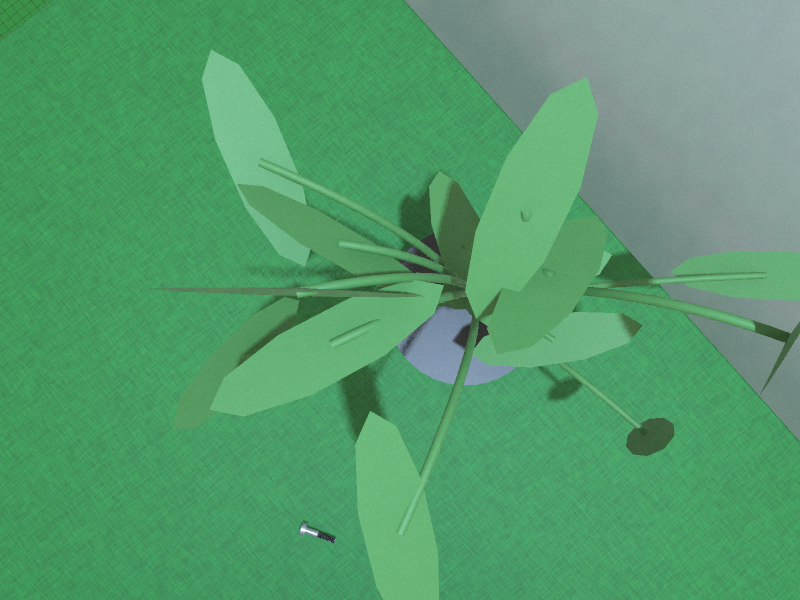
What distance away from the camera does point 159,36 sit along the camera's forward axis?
2.232ft

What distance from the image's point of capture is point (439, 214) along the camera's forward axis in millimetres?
414

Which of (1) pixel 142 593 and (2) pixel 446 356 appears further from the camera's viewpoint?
(1) pixel 142 593

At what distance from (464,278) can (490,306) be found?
0.102 meters

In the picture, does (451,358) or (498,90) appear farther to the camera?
(498,90)

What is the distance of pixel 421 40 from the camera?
680mm

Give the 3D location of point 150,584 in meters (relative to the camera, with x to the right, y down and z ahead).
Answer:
(-0.215, 0.245, 0.636)

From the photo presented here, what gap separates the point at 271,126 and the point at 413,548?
0.191 meters

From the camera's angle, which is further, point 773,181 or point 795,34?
point 773,181

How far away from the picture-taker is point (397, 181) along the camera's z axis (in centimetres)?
66.9

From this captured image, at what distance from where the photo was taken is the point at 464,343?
0.549 metres

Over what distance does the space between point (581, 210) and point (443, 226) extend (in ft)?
0.965

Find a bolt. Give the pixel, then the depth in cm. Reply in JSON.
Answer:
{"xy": [314, 533], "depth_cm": 63.2}

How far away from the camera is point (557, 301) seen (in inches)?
11.23

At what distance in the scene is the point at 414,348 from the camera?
21.59 inches

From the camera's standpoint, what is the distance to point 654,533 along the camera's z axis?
64.1cm

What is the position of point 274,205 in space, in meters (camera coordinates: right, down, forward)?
(-0.056, -0.042, 0.327)

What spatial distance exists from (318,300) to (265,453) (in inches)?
5.58
